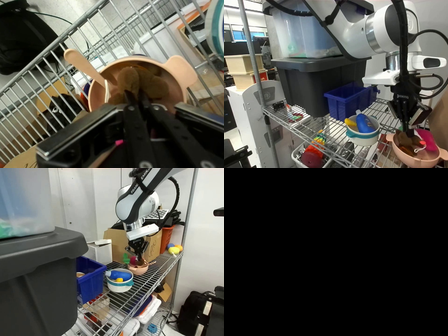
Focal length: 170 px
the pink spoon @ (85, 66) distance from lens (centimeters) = 18.0
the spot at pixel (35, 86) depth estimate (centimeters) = 91.8
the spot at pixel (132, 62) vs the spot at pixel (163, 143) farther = spot at pixel (132, 62)
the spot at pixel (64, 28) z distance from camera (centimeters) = 99.6
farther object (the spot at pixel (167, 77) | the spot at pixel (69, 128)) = spot at pixel (167, 77)
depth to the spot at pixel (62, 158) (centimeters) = 8.5
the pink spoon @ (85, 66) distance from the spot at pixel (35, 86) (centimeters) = 83.4
